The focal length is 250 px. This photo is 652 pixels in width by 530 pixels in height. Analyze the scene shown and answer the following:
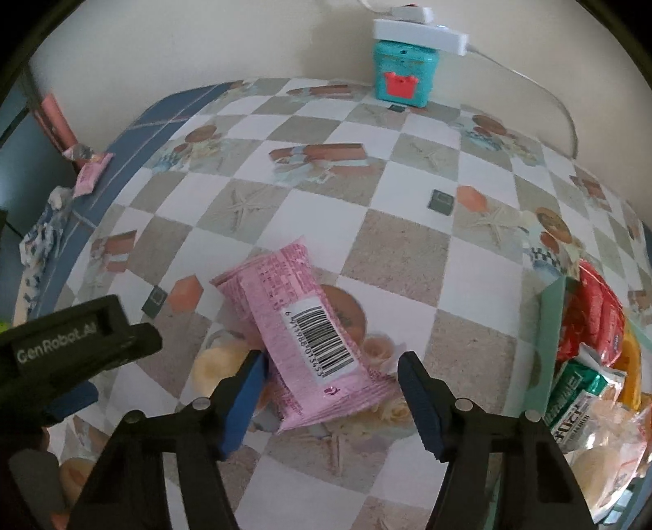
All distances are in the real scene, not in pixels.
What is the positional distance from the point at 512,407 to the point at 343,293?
0.460ft

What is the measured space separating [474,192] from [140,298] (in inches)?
12.05

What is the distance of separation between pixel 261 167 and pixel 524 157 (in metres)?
0.316

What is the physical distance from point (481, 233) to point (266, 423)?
0.670ft

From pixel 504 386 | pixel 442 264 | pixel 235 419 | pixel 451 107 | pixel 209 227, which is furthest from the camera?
pixel 451 107

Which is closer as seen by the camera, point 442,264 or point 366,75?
point 442,264

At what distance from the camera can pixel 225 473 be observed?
0.106 metres

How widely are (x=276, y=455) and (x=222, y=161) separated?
0.885 ft

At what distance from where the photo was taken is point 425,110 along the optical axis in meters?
0.273

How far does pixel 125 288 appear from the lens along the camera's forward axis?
0.175 metres

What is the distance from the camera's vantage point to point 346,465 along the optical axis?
0.108 m

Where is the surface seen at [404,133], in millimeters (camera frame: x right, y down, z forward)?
(84, -146, 241)

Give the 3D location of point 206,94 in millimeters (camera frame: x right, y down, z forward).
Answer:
(-233, -339, 371)

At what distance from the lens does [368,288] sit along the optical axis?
159mm

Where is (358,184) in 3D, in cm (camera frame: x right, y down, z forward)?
(2.7, -6.8, 20.4)

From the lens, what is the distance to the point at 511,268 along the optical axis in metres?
0.157

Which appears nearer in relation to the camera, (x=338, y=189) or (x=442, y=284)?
(x=442, y=284)

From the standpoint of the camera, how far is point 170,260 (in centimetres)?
18.3

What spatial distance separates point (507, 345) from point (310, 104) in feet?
1.119

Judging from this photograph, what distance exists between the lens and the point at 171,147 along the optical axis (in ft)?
0.913

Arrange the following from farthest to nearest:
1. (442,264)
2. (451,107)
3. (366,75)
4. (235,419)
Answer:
(366,75)
(451,107)
(442,264)
(235,419)

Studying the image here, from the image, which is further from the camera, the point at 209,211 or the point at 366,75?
the point at 366,75

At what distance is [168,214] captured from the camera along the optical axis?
21.0 centimetres
